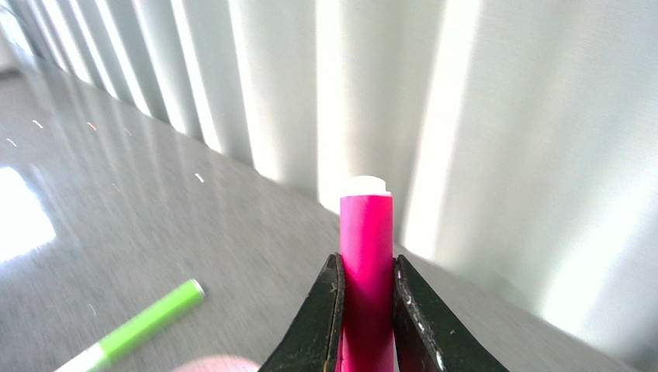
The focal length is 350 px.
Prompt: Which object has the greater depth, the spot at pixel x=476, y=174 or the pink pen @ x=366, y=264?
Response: the spot at pixel x=476, y=174

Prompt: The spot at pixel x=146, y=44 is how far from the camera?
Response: 650 mm

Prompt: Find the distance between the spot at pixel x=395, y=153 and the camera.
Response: 438 mm

